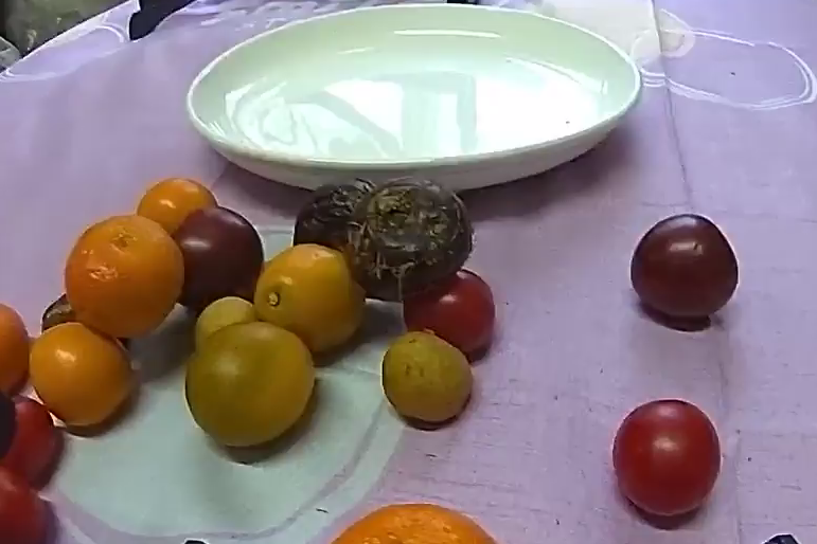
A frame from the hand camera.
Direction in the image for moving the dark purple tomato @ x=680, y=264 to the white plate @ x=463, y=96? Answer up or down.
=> up
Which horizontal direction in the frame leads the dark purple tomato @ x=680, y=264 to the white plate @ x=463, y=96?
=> left
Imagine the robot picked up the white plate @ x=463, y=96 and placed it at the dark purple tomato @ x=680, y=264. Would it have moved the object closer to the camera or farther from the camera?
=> closer
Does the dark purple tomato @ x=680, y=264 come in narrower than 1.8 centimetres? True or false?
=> false
